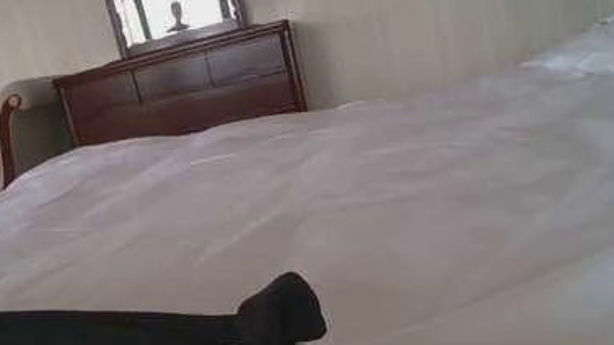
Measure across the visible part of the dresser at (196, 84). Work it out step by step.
True size ≈ 112.7 cm
Edges: (66, 109), (296, 65)
Size in pixels = √((296 − 66)² + (109 − 65)²) = 234 px
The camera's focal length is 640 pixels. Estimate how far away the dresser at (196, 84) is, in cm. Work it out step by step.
Depth = focal length × true size ÷ size in pixels = 640 × 112.7 ÷ 234 = 308.2 cm
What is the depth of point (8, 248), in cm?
70.6
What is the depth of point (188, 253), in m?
0.531
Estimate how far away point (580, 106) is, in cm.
74.0
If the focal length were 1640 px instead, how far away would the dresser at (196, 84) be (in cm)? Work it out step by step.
Depth = focal length × true size ÷ size in pixels = 1640 × 112.7 ÷ 234 = 789.9 cm
